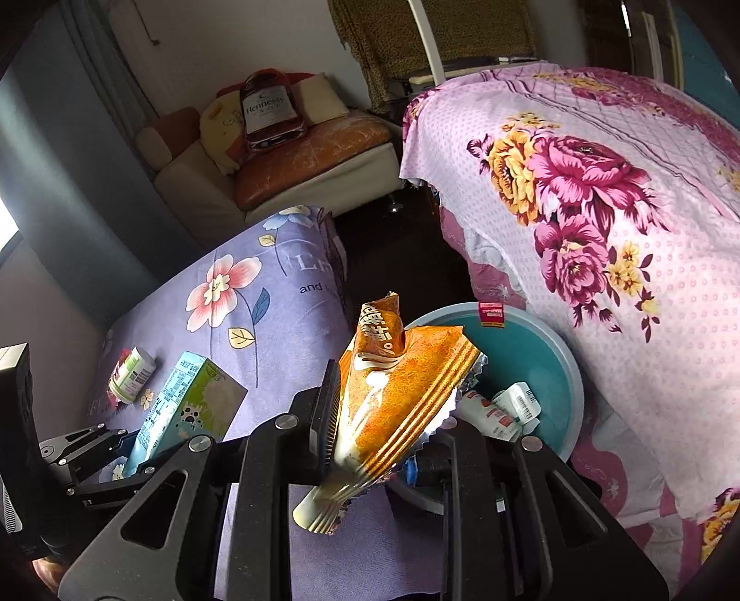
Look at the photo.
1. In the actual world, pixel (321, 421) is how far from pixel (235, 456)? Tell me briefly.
They're about 0.029 m apart.
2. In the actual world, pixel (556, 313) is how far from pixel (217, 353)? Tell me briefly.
They're about 0.454 m apart.
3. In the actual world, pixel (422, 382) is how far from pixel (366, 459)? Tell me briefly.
They're about 0.029 m apart.
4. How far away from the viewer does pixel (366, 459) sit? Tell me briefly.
Maybe 0.075 m.
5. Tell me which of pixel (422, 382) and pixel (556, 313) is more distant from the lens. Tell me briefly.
That would be pixel (556, 313).
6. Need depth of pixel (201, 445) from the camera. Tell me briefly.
About 0.063 m from the camera.
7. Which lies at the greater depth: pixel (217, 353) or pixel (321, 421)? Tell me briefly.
Pixel (217, 353), I'd say.
